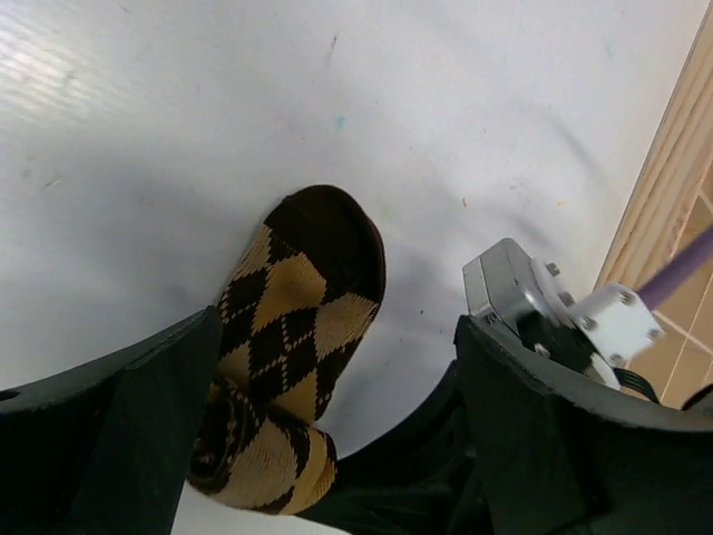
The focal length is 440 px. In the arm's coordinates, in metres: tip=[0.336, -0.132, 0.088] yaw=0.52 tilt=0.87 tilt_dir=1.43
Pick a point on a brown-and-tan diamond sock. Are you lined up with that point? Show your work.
Brown-and-tan diamond sock: at (301, 301)
Going straight down, the gripper lands at: (261, 282)
Offset right in the picture ≈ 0.021 m
Offset up in the picture ≈ -0.012 m
Picture right, in the arm's axes = (cos(yaw), sin(yaw)) = (cos(0.52), sin(0.52)) = (0.868, 0.497)
Picture up, in the arm's axes = (-sin(yaw), cos(yaw)) = (-0.497, 0.868)
Move = offset right × picture right + offset up × picture up = 0.021 × (0.868, 0.497) + (-0.012) × (-0.497, 0.868) = (0.024, 0.000) m
Target = tip + move = (0.336, -0.132) + (0.024, 0.000) = (0.360, -0.132) m
Distance to move = √(0.024² + 0.000²) = 0.024 m
Lined up (within 0.02 m)? 0.024 ≥ 0.02, so no
